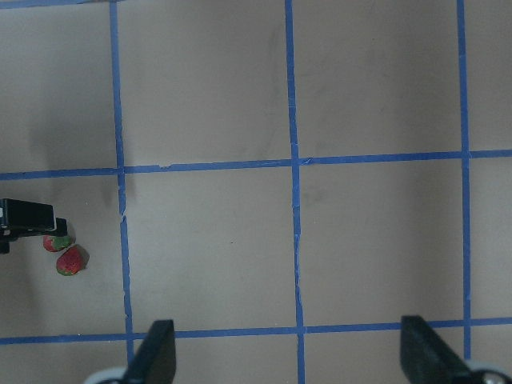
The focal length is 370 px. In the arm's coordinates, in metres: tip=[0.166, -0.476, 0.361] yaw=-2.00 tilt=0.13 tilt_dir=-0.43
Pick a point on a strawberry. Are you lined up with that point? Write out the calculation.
Strawberry: at (70, 263)
Spot straight below the gripper: (269, 239)
Gap right in the image: about -0.270 m
Gap up in the image: about -0.025 m
Image right, in the arm's axes = (cos(yaw), sin(yaw)) = (cos(-2.00), sin(-2.00)) = (-0.416, -0.909)
Image up, in the arm's axes = (-sin(yaw), cos(yaw)) = (0.909, -0.416)
Move = gap right * image right + gap up * image up = -0.270 * (-0.416, -0.909) + (-0.025) * (0.909, -0.416) = (0.090, 0.256) m
New position = tip + move = (0.166, -0.476) + (0.090, 0.256) = (0.256, -0.220) m
Distance to move = sqrt(0.090^2 + 0.256^2) = 0.271 m
Lined up (within 0.02 m)? 0.271 >= 0.02, so no
